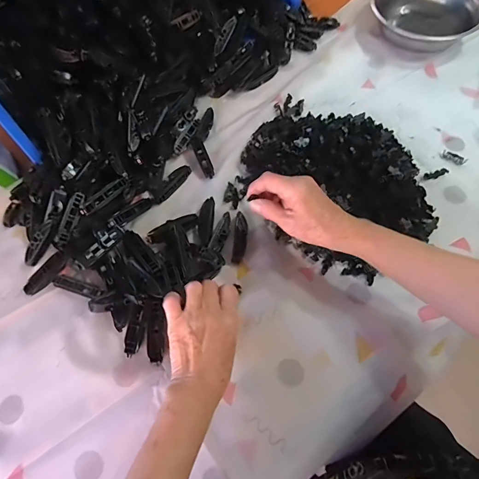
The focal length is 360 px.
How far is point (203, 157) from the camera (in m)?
0.58
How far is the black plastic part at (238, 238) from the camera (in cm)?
52.2
